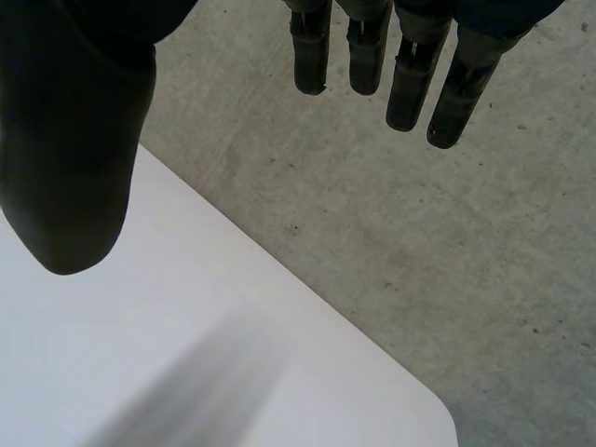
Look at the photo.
Checking: how far is the table at column 410, row 401 from the concrete floor at column 419, row 234? No need to be exact.

Approx. 28 cm

Checking: how far is the spot at column 377, row 378 from the spot at column 289, row 199? No need to be exact.

Approx. 35 cm

Checking: how far is the spot at column 153, row 301 from the spot at column 453, row 410? No need to be exact.

Approx. 58 cm

Checking: how far is the spot at column 428, row 155 from the spot at column 131, row 222? No need to be exact.

Approx. 49 cm

Find the depth of the table at column 410, row 401. No need to be exact.

Approx. 61 cm

